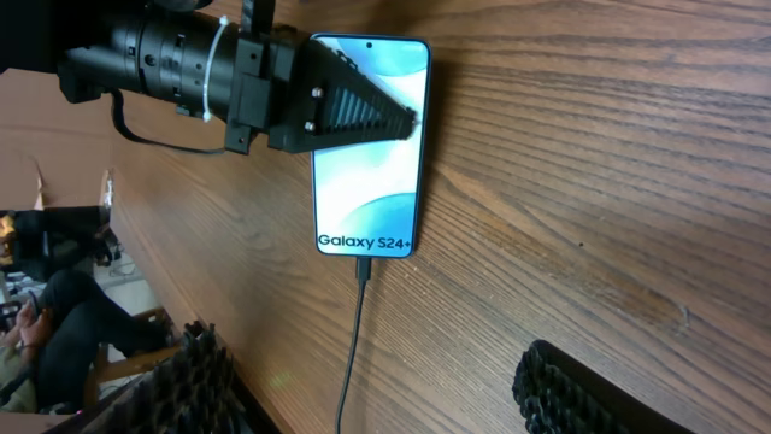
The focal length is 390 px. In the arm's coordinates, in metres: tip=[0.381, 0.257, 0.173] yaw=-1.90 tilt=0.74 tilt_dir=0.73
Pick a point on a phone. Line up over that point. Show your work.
Phone: at (368, 174)
Where the gripper would land: (568, 252)
Gap right in the picture ≈ -0.121 m
Gap up in the picture ≈ 0.046 m
Picture right, in the arm's axes = (cos(yaw), sin(yaw)) = (cos(-1.90), sin(-1.90)) = (-0.323, -0.946)
Picture up, in the arm's axes = (-sin(yaw), cos(yaw)) = (0.946, -0.323)
Move = gap right · picture right + gap up · picture up = -0.121 · (-0.323, -0.946) + 0.046 · (0.946, -0.323) = (0.083, 0.100) m
Goal = tip + move = (0.381, 0.257) + (0.083, 0.100) = (0.464, 0.357) m
Length of the move = √(0.083² + 0.100²) = 0.130 m
Lined up already (within 0.02 m)? 0.130 ≥ 0.02, so no
